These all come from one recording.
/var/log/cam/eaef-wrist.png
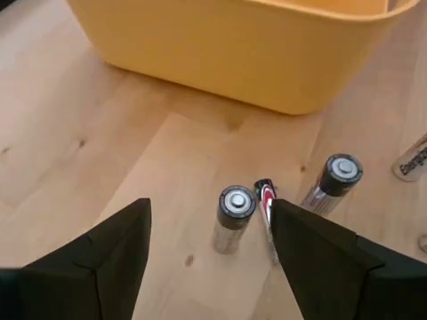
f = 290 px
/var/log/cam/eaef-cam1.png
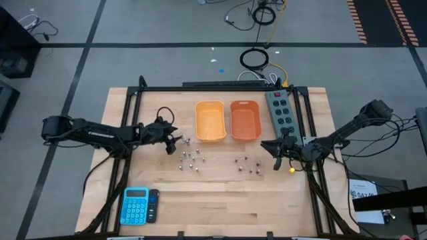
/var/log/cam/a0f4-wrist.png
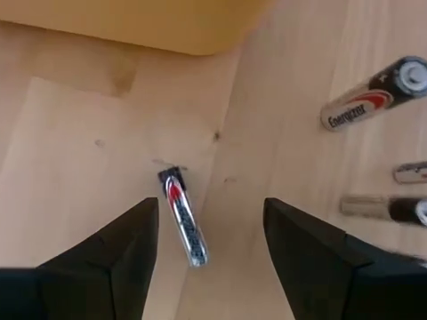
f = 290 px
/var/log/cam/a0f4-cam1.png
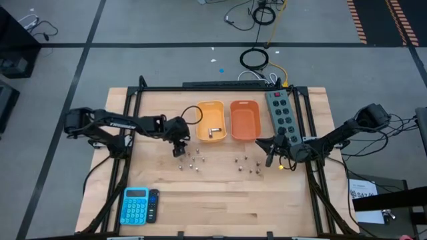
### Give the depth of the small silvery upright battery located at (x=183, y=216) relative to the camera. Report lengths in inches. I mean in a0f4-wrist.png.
I'd estimate 4.8 inches.

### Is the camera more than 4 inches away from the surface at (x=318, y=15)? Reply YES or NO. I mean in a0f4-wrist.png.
YES

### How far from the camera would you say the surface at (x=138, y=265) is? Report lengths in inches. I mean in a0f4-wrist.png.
That's 3.1 inches.

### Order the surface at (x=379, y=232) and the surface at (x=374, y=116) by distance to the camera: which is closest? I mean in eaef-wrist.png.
The surface at (x=379, y=232) is closer to the camera.

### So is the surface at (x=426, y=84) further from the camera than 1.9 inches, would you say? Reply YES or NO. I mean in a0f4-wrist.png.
YES

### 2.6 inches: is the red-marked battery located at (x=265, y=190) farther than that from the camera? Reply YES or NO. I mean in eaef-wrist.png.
YES

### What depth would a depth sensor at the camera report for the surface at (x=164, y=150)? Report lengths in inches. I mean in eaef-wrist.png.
Approximately 7.0 inches.

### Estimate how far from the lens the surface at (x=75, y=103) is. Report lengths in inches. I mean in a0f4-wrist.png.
It's 5.0 inches away.

